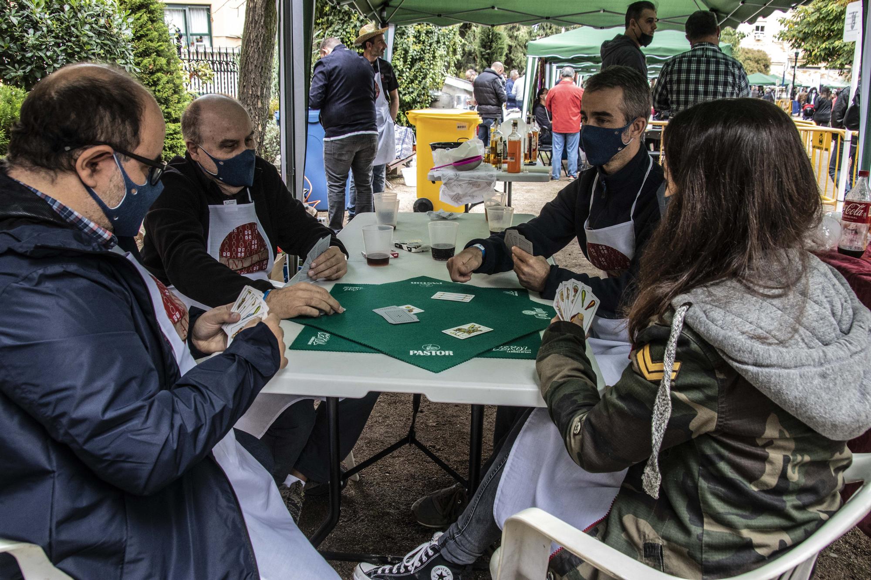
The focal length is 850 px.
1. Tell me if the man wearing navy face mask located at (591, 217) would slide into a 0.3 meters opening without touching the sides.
No
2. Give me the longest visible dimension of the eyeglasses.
Approx. 0.15 meters
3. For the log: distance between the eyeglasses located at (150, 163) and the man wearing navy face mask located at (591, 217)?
Approx. 1.04 meters
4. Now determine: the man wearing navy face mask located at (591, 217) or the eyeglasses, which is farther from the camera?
The man wearing navy face mask
